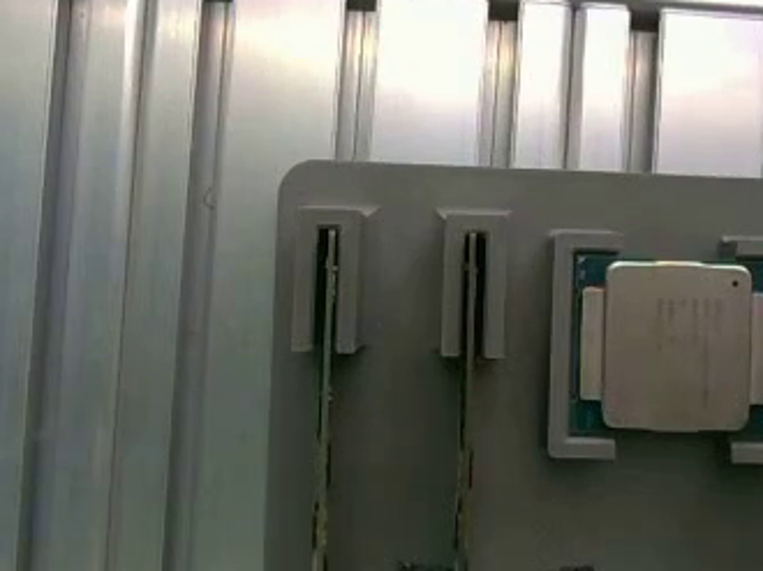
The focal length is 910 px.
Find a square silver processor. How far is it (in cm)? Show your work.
Location: (676, 345)
Edge pixels: (674, 431), (679, 263)
Apparent span = √((679 − 674)² + (431 − 263)²) = 168 px
Actual span ≈ 4.3 cm
Distance from the camera = focal length × actual span / apparent span = 910 × 4.3 / 168 = 23.3 cm
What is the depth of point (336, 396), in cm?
24.1
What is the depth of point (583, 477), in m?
0.241
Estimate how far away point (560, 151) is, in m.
0.255
